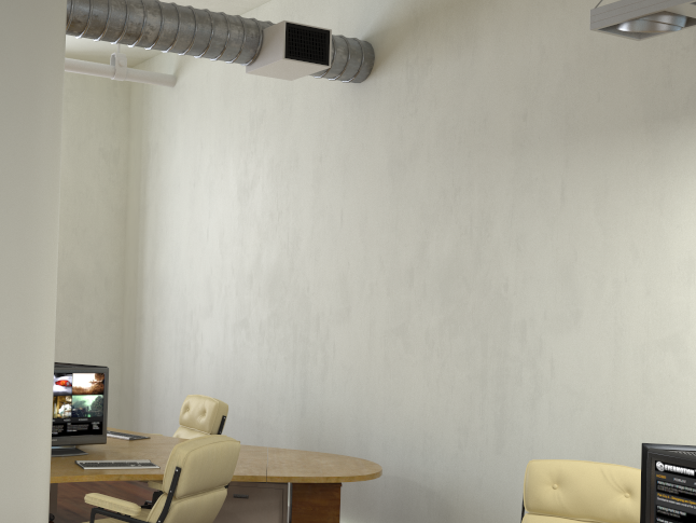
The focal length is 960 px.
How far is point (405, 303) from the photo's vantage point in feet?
22.9

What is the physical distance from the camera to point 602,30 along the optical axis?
4298 mm

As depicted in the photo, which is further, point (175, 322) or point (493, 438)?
point (175, 322)

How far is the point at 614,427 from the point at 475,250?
4.69ft

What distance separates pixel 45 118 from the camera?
3180 millimetres

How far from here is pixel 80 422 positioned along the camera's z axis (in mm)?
5998

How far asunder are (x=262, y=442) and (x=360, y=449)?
1.28 m

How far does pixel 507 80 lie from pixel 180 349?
4.46 meters

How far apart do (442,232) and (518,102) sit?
0.98 meters

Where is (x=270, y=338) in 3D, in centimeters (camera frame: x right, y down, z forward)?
(-65, 65, 823)

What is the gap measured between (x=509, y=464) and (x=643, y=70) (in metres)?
2.39

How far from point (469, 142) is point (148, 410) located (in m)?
4.91

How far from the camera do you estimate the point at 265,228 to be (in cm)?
839

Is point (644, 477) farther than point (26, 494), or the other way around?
point (644, 477)

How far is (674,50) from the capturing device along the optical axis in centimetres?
557

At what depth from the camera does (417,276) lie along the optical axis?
692 centimetres

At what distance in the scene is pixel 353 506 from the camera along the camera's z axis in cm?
728

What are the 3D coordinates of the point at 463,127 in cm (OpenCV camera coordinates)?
(73, -87, 667)

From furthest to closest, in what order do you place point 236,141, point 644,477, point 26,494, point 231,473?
1. point 236,141
2. point 231,473
3. point 644,477
4. point 26,494

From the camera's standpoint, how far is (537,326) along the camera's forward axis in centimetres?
612

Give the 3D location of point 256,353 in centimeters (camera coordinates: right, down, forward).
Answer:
(-78, 80, 838)

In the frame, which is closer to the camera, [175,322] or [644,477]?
[644,477]

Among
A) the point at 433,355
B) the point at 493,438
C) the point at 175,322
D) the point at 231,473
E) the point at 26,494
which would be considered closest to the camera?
the point at 26,494
